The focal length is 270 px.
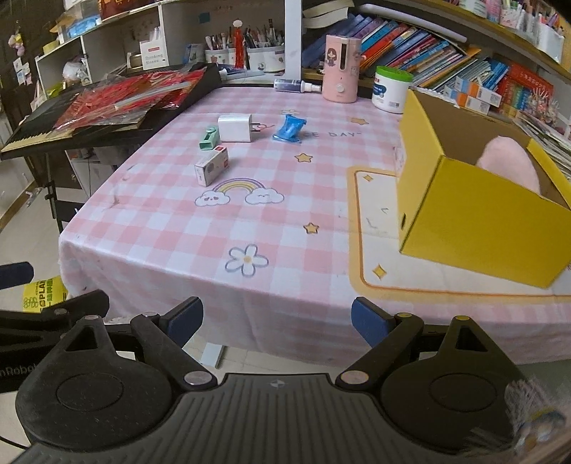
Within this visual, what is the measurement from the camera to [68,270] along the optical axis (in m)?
0.32

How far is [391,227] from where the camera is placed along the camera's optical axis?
0.943 feet

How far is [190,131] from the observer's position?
46.3 centimetres

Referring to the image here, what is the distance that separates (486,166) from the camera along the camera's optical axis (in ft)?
0.84

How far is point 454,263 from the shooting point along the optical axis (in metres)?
0.24

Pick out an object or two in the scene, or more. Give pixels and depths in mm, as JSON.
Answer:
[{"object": "yellow cardboard box", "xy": [478, 214], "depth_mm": 192}]

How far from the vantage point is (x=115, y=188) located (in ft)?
1.15

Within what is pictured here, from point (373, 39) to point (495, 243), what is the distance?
2.156 feet

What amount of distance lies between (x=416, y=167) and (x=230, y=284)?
0.22 m

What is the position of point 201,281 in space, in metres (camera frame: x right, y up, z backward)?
(-0.071, -0.042, -0.245)

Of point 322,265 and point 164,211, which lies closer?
point 322,265

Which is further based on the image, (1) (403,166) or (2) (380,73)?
(2) (380,73)

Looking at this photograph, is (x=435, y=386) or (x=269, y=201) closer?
(x=435, y=386)

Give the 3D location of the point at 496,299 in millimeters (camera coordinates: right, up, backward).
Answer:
(245, -69, -213)

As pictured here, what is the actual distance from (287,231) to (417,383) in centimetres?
23.9

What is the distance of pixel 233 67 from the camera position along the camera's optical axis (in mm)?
745

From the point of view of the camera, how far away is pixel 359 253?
10.35 inches

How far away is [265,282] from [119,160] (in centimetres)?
111.4
